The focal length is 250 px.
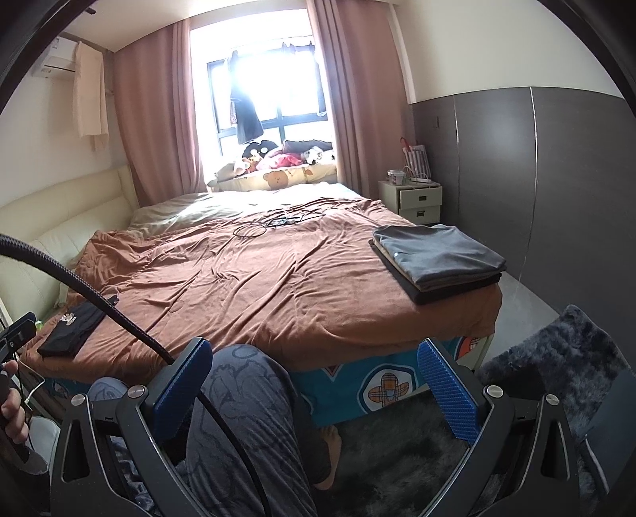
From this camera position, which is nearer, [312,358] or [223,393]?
[223,393]

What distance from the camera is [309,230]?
95.0 centimetres

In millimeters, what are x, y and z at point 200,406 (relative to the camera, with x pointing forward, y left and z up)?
(311, 172, -199)

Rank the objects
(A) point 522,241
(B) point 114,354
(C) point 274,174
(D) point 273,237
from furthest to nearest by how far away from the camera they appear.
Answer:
(C) point 274,174
(A) point 522,241
(D) point 273,237
(B) point 114,354

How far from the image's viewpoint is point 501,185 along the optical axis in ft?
4.21

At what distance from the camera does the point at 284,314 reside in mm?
547

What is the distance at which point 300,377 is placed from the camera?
53.2cm

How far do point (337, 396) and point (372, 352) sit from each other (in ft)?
0.51

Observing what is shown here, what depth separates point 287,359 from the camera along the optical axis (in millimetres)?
498

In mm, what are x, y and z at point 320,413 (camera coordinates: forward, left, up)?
(588, -12, -366)

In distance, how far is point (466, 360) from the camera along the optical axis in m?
0.58

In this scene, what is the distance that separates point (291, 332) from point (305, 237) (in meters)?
0.47

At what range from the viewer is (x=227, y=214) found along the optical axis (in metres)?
1.24

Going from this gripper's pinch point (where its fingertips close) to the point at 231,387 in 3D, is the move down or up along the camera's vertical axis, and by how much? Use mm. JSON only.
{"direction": "down", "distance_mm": 142}

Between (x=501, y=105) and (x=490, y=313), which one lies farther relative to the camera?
(x=501, y=105)

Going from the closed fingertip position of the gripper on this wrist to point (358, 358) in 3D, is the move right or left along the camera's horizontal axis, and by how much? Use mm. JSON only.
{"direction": "right", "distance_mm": 88}

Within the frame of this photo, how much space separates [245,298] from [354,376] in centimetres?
31.9

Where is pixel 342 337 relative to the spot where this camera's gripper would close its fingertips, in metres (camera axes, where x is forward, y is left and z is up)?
(0.365, -0.051, -0.092)

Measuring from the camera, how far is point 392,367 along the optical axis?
0.55 meters

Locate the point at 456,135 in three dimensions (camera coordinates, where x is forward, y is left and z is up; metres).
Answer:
(1.504, -1.066, 1.046)

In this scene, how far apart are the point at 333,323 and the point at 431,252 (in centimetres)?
29.9

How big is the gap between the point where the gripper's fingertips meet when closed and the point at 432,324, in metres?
0.46

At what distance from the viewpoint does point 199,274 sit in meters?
0.75

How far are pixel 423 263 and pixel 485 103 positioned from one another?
154.0 centimetres

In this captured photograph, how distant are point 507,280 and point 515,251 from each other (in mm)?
208

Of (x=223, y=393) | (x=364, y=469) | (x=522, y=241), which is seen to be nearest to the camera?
(x=223, y=393)

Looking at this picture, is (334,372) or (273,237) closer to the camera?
(334,372)
